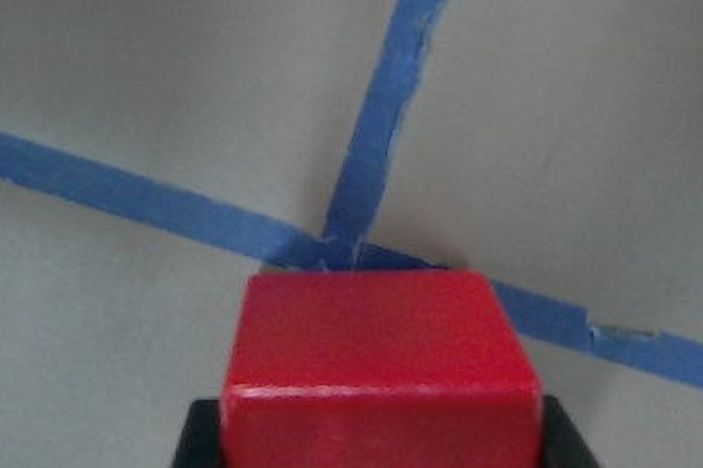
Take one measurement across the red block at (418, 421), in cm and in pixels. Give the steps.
Physical size ≈ 4.9 cm
Endpoints: (223, 421), (540, 421)
Size in pixels = 540 - 223 = 317 px
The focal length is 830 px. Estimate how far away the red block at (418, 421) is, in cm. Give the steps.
Distance from the camera = focal length * physical size / size in pixels = 830 * 4.9 / 317 = 12.8 cm
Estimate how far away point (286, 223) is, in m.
0.175
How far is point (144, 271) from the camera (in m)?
0.179
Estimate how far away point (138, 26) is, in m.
0.167
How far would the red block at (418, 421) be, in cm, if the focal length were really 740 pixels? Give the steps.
Distance from the camera = focal length * physical size / size in pixels = 740 * 4.9 / 317 = 11.4 cm
